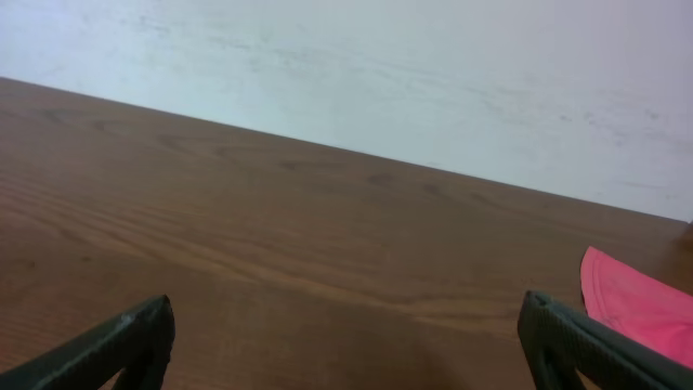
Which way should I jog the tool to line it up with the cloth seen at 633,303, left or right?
The side of the gripper that the cloth is on is the right.

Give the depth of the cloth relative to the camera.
The cloth lies at roughly 38.2 centimeters from the camera.

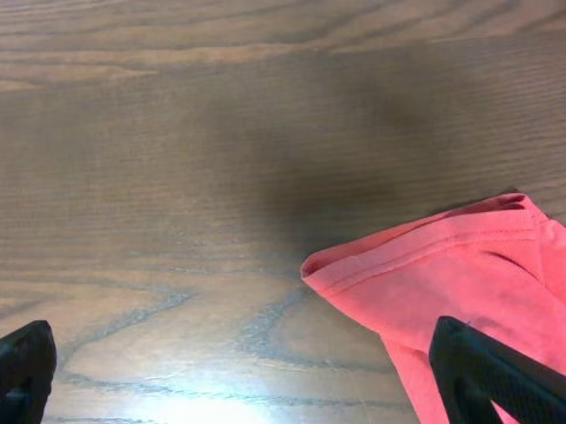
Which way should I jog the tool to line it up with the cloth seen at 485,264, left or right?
The side of the gripper that the cloth seen at 485,264 is on is the right.

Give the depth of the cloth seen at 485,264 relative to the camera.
The cloth seen at 485,264 lies at roughly 23.5 centimeters from the camera.

